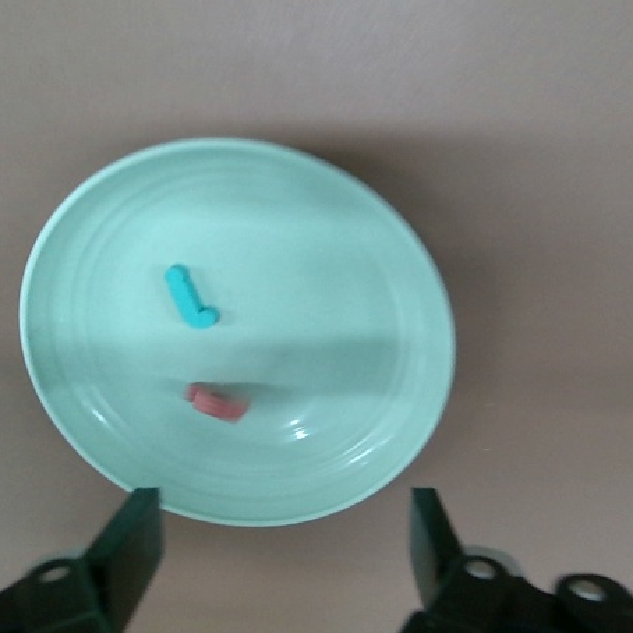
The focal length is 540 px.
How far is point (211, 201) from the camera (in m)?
0.235
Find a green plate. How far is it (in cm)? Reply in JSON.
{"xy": [399, 300], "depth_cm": 24.4}
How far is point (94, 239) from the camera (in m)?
0.238
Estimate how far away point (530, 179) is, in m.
0.233
